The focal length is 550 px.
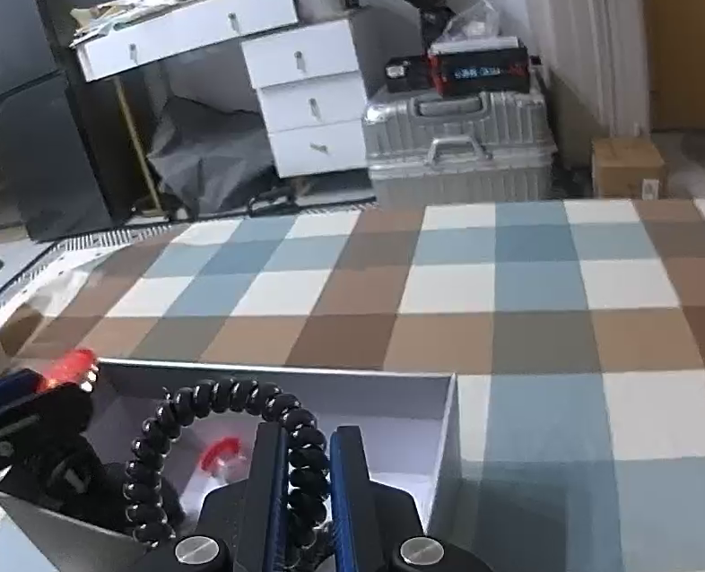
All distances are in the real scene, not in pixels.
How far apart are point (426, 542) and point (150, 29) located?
184.1 centimetres

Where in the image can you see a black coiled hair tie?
(159, 454)

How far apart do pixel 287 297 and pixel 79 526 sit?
0.27m

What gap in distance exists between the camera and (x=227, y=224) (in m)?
0.58

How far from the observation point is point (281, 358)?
35.6cm

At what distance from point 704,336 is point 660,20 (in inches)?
72.99

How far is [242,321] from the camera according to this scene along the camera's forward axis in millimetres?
405

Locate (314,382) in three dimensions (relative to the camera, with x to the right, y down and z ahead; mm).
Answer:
(-16, 42, 236)

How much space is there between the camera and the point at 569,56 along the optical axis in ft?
4.36

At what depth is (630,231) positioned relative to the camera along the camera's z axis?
41.5 centimetres

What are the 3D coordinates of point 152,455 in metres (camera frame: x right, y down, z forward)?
(-0.048, 0.041, 0.124)

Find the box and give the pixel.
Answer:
[295,381]

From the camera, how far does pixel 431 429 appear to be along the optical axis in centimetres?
23.3

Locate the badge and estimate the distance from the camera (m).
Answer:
[67,371], 0.190 m

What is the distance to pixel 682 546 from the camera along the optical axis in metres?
0.18

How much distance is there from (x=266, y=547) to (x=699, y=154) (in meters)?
1.99

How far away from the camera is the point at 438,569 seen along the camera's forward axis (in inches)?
2.95

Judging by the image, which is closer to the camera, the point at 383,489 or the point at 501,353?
the point at 383,489

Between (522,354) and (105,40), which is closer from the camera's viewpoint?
(522,354)
